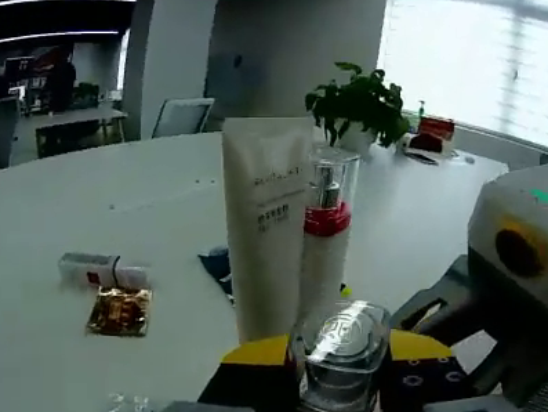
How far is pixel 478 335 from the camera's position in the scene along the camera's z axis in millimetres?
224

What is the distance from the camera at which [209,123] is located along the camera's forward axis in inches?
141.44

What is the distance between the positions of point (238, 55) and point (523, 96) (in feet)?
9.647

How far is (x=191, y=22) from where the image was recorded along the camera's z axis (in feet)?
7.845

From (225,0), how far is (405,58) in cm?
247.7

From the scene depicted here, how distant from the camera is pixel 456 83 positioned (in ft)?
5.927

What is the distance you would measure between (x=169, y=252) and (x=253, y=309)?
24.0cm

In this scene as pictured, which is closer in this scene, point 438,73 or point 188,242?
point 188,242

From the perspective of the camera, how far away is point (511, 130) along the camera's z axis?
1611 millimetres

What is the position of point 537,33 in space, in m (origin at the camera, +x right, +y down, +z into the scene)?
(1.871, -1.325, 1.205)

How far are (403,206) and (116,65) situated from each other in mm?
5860

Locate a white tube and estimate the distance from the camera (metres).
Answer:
(262, 223), 0.137 metres

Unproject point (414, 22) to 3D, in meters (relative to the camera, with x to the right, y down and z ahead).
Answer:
(1.086, -1.538, 1.869)

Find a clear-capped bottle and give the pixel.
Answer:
(340, 356)

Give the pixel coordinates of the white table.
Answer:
(26, 284)

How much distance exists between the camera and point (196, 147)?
92.8 centimetres

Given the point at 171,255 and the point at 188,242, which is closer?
the point at 171,255

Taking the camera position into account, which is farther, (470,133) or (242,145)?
(470,133)

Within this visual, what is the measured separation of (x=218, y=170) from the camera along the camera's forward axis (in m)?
0.703

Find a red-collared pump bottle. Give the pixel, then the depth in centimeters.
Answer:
(325,232), 17.4 centimeters

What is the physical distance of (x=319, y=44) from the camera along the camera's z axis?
2.454 meters
